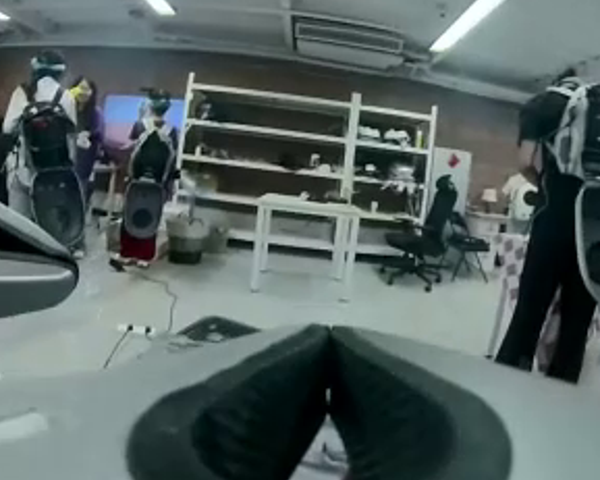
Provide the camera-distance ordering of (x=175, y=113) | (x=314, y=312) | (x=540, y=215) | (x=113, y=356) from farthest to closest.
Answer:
(x=175, y=113) > (x=314, y=312) > (x=113, y=356) > (x=540, y=215)

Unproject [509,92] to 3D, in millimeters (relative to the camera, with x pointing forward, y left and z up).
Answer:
(3605, -3086, 2064)

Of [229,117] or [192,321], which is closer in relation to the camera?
[192,321]

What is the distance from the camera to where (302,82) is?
3.827 metres

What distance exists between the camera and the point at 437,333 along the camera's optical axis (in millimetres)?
2183

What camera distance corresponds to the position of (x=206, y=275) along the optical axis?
279.7 centimetres

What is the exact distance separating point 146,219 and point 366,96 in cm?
314.4

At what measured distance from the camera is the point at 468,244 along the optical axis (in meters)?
3.335

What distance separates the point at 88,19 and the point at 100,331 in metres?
4.376

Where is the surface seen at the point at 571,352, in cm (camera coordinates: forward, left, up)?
(108.2, -116.0, -55.7)

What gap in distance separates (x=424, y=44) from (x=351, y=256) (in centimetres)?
297.5

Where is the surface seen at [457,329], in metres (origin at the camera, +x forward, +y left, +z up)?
(2.241, -1.187, -0.727)

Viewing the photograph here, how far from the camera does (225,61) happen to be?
3.766m

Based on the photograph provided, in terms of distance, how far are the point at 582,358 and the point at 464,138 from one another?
3743mm

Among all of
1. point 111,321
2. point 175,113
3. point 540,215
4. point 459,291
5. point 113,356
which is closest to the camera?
point 540,215

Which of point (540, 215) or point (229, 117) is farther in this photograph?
point (229, 117)

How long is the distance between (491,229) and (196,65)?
4.730 m

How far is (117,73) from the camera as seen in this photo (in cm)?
377.7

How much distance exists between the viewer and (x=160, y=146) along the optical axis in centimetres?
231.2

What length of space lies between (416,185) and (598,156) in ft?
9.019

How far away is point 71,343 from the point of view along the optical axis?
1.487 metres

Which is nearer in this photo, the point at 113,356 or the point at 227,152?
the point at 113,356

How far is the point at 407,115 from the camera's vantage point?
3452mm
